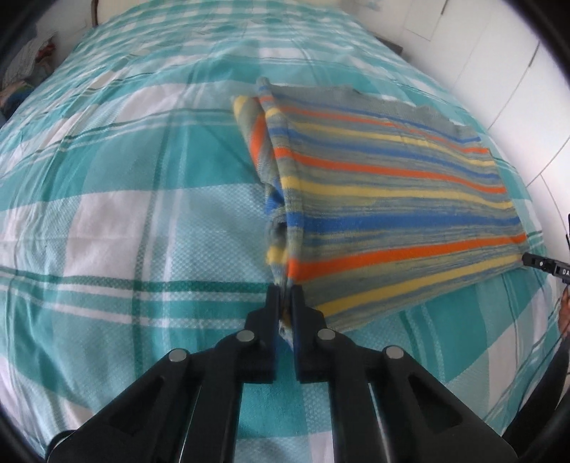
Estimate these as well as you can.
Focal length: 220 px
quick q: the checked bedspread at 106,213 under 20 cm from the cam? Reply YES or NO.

YES

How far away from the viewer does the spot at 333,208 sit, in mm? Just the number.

146

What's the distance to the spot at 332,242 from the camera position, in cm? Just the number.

13.6

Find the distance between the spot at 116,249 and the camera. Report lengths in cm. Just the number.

12.0

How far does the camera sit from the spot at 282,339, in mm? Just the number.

111

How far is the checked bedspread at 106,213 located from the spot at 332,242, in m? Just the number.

0.168

